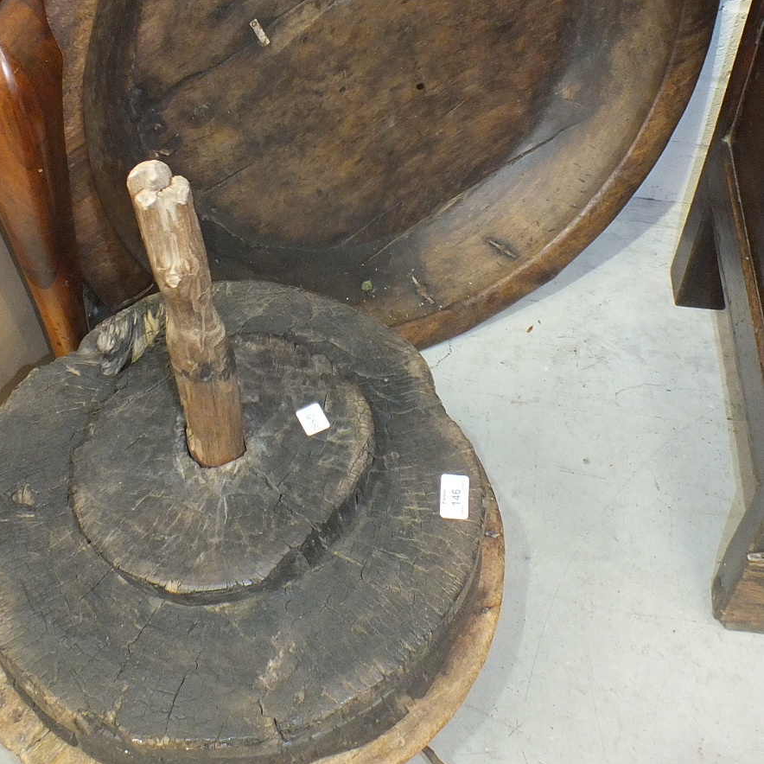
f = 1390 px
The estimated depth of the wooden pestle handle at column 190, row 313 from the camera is 114.5 centimeters.
